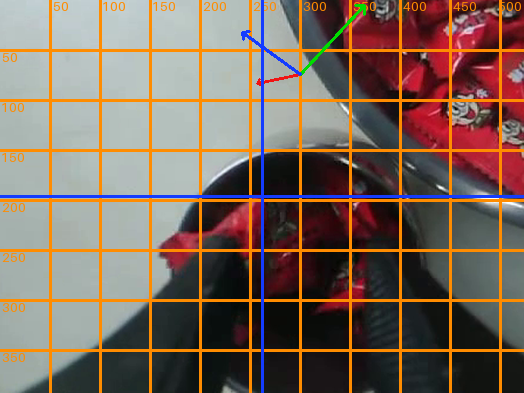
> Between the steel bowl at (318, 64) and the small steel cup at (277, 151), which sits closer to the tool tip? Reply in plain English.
The nearer one: the small steel cup.
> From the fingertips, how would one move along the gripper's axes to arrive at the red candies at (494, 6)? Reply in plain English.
Go 6.6 cm to the right, 4.0 cm up and 9.7 cm forward.
